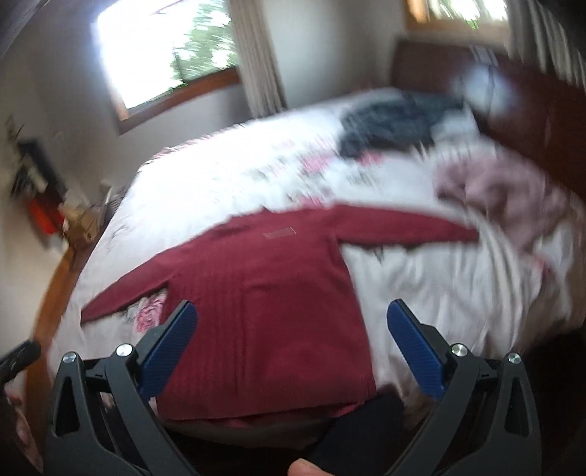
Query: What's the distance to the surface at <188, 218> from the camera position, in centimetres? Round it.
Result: 78
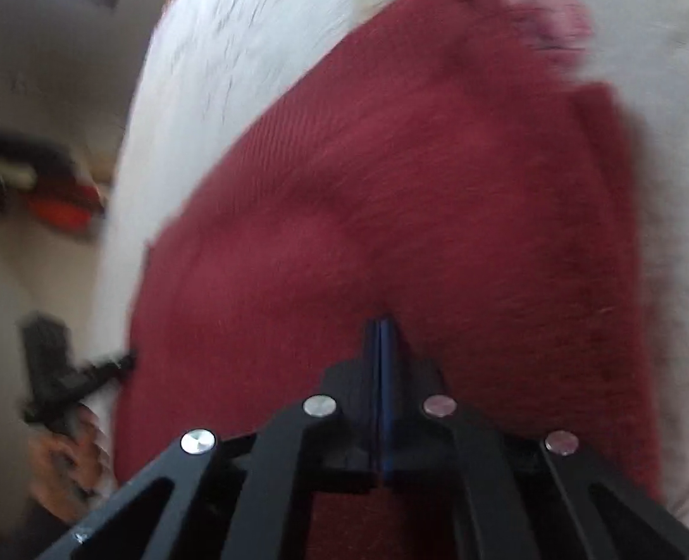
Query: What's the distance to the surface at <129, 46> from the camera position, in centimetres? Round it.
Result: 179
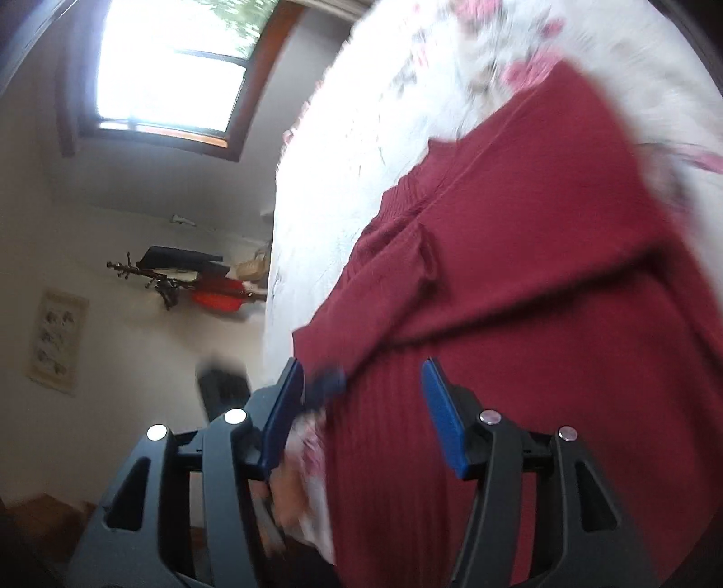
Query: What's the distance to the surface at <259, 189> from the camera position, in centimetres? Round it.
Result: 237
